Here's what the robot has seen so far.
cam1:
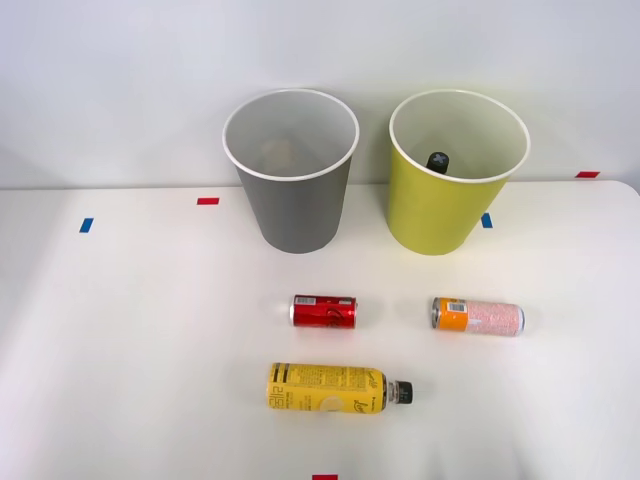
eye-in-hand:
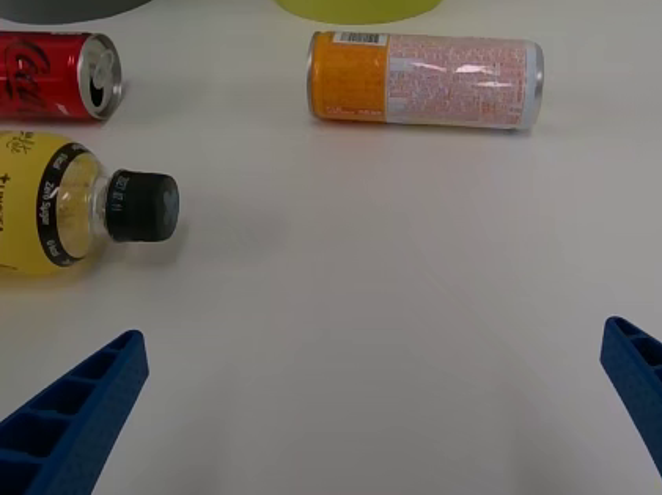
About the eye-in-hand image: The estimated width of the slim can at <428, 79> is 5 centimeters.
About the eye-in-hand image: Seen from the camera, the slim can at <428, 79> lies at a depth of 35 centimeters.
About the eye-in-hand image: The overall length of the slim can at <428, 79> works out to 13 centimeters.
